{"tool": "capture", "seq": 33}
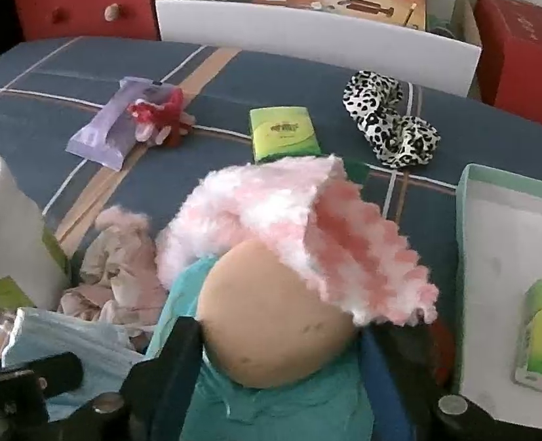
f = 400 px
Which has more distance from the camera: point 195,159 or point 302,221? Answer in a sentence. Point 195,159 is the farther one.
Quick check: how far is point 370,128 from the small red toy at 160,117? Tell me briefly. Best guess: 16.2 cm.
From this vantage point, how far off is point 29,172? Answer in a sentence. The depth is 29.8 cm.
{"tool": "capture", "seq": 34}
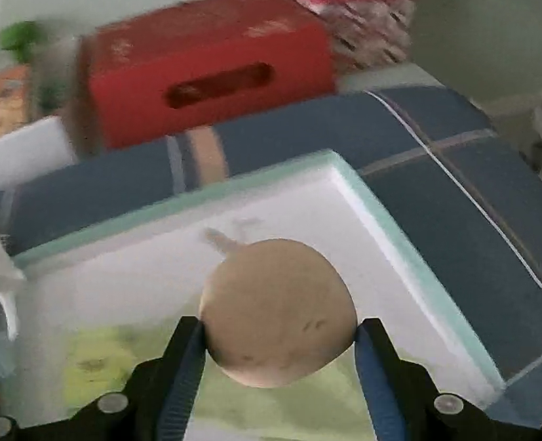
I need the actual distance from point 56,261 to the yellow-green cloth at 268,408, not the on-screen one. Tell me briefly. About 20.9 cm.
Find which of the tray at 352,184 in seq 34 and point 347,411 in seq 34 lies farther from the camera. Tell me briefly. Looks like the tray at 352,184 in seq 34.
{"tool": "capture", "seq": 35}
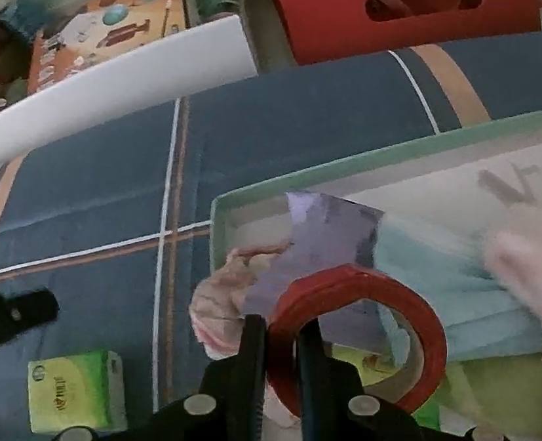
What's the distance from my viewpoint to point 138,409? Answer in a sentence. I'd say 20.8 cm.
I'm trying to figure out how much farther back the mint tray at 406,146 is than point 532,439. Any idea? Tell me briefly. Estimated 8.1 cm.
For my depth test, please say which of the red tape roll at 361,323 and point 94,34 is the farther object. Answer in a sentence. My answer is point 94,34.
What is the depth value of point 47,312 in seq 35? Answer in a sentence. It's about 18.3 cm away.
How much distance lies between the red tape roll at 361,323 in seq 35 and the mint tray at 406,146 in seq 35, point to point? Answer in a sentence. It comes to 11.5 cm.
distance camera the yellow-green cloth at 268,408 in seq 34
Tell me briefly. About 22.2 cm.
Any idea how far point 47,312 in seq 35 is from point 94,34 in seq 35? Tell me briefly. About 39.6 cm apart.
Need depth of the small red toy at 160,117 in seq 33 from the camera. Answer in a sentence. That's 29.9 cm.
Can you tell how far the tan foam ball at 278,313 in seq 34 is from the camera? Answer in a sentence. It's roughly 11.5 cm from the lens.
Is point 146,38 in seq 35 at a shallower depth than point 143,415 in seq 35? No.
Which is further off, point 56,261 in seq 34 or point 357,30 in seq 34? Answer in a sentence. That would be point 357,30 in seq 34.
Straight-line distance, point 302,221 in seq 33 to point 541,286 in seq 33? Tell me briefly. Around 19.3 cm, point to point.
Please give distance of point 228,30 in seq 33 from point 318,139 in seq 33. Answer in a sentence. That's roughly 23.6 cm.
